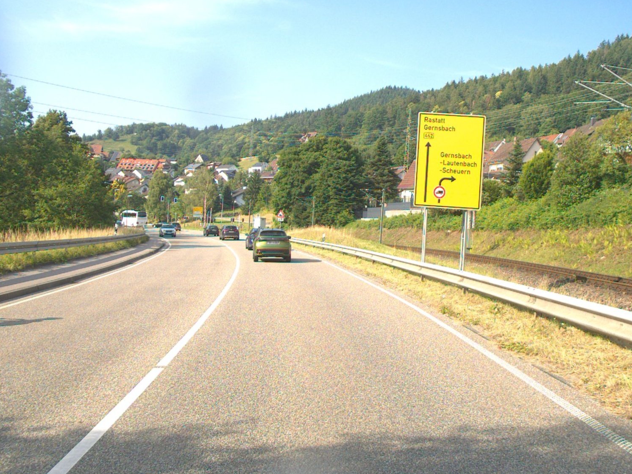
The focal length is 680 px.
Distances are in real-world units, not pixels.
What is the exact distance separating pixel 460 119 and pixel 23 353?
15055 millimetres

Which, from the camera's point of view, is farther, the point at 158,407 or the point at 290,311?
the point at 290,311

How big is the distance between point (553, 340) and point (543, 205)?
5737cm

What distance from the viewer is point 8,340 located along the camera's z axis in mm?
9505

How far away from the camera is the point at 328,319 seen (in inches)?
465

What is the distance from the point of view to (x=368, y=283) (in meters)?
20.0

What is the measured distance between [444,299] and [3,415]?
9.88 m

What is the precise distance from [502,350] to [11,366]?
5.94m

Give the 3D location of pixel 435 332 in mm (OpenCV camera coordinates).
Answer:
(1825, 1391, 10472)

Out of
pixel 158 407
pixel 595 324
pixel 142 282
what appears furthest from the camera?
pixel 142 282

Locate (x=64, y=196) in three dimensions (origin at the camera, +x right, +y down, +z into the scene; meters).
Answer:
(-21.31, -3.27, 58.28)

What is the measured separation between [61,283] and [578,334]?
569 inches

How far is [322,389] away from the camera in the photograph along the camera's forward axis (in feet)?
22.0

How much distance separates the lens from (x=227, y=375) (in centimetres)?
733

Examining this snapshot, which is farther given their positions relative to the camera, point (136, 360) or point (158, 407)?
point (136, 360)

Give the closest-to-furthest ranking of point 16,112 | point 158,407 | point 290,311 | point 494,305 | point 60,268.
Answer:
point 158,407 → point 494,305 → point 290,311 → point 60,268 → point 16,112

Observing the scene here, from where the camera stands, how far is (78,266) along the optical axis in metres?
23.4

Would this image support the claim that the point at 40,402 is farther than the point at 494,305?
No

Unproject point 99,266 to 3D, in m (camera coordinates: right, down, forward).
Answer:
(-7.64, 1.00, 24.29)

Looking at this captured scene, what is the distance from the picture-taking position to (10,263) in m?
19.9

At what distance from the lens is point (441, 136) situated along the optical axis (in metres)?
20.4

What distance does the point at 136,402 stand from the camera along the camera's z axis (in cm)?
617

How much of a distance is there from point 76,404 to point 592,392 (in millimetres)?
4785
